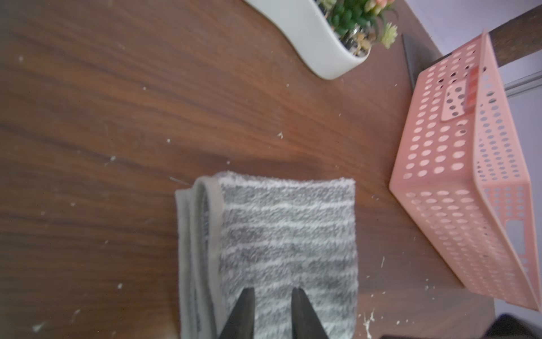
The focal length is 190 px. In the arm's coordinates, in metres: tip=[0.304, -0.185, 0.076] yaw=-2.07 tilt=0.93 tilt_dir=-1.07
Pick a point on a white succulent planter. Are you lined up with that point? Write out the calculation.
White succulent planter: at (298, 18)
Spot straight below the gripper: (242, 281)
Gap right in the image ≈ 0.025 m
Gap up in the image ≈ 0.189 m
Image right, in the arm's axes = (cos(yaw), sin(yaw)) = (cos(-2.07), sin(-2.07)) = (-0.479, -0.878)
Image up, in the arm's axes = (-sin(yaw), cos(yaw)) = (0.878, -0.479)
Move = gap right × image right + gap up × image up = 0.025 × (-0.479, -0.878) + 0.189 × (0.878, -0.479) = (0.154, -0.112) m
Target = tip + move = (0.304, -0.185) + (0.154, -0.112) = (0.458, -0.297) m
Length of the move = √(0.154² + (-0.112)²) = 0.190 m
Lined up (within 0.02 m)? 0.190 ≥ 0.02, so no
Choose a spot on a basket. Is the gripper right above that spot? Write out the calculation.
Basket: at (460, 184)
Spot straight below the gripper: (242, 281)
Gap right in the image ≈ 0.187 m
Gap up in the image ≈ 0.071 m
Image right, in the arm's axes = (cos(yaw), sin(yaw)) = (cos(-2.07), sin(-2.07)) = (-0.479, -0.878)
Image up, in the arm's axes = (-sin(yaw), cos(yaw)) = (0.878, -0.479)
Move = gap right × image right + gap up × image up = 0.187 × (-0.479, -0.878) + 0.071 × (0.878, -0.479) = (-0.027, -0.198) m
Target = tip + move = (0.304, -0.185) + (-0.027, -0.198) = (0.277, -0.383) m
Length of the move = √((-0.027)² + (-0.198)²) = 0.200 m
Lined up (within 0.02 m)? 0.200 ≥ 0.02, so no
